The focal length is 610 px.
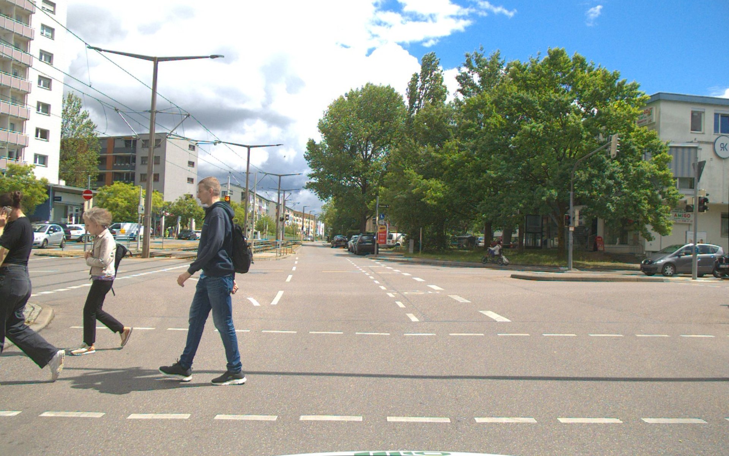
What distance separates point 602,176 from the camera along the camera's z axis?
3233 centimetres

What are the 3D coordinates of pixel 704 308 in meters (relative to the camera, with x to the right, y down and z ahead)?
(6.73, 1.61, 12.35)

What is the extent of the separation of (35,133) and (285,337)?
69.7 meters

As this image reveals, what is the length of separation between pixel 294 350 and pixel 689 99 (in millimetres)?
40501

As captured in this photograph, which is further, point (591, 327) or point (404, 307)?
point (404, 307)

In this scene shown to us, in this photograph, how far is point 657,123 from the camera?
4045 centimetres

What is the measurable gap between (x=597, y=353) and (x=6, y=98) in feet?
233

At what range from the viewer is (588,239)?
47654mm

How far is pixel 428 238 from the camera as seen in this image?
48.1 m

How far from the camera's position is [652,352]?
7.76 meters

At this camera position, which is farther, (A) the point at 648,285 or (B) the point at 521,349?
(A) the point at 648,285

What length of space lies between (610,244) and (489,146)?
15.2m

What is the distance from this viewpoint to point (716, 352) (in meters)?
7.78

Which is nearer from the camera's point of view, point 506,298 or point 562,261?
point 506,298

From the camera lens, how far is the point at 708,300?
13963 mm

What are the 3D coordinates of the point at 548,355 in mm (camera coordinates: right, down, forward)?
(2199, 1539, 7576)

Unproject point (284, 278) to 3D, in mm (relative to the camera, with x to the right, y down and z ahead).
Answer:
(-2772, 1655, 19651)

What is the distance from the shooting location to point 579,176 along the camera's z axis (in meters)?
32.2

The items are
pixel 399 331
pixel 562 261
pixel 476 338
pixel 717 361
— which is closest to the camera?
pixel 717 361

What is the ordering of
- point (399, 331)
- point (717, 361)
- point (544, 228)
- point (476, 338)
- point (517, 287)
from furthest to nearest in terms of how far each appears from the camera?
point (544, 228) → point (517, 287) → point (399, 331) → point (476, 338) → point (717, 361)

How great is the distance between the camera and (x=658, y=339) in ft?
28.5

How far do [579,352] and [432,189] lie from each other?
35.1 m

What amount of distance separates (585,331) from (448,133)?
3920 centimetres
